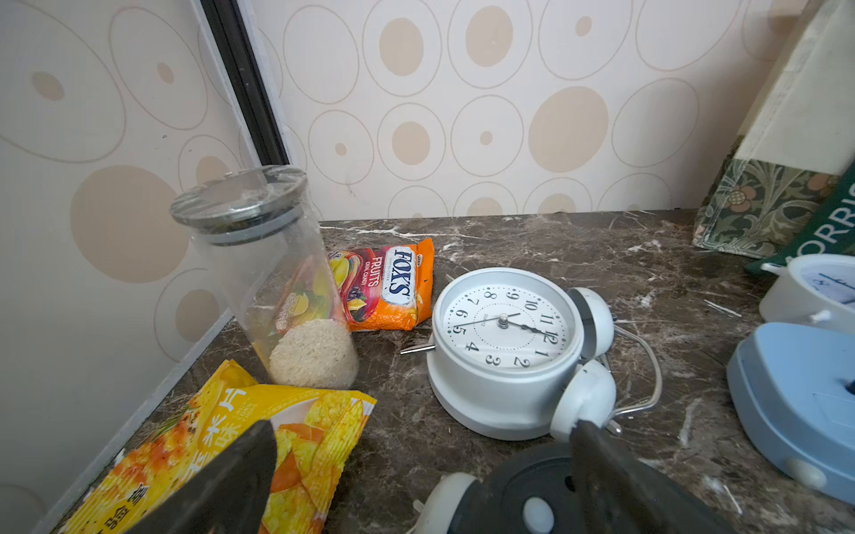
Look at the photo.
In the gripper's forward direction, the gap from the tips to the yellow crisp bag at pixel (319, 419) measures 0.062 m.
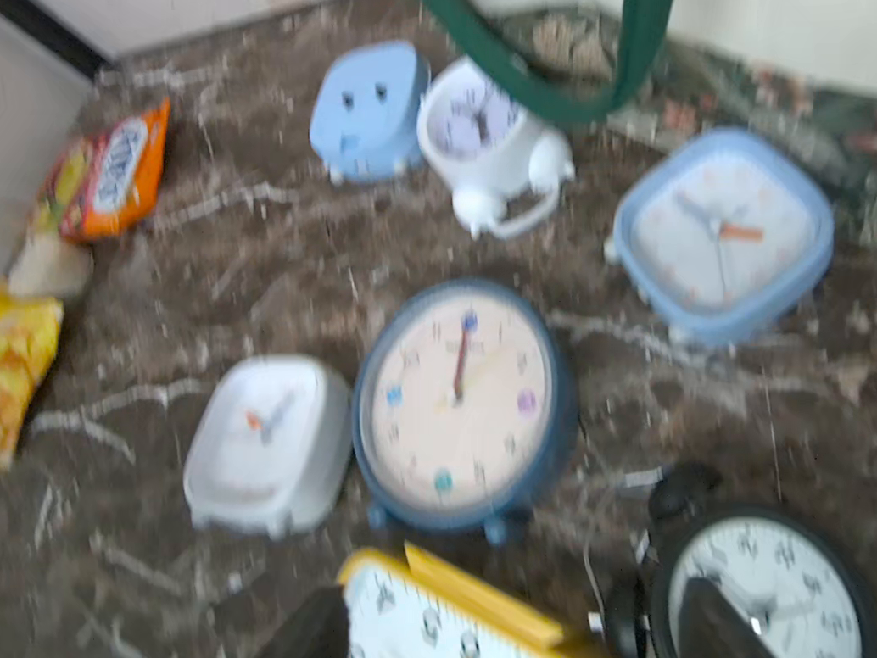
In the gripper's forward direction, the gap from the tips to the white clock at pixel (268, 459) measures 0.196 m.
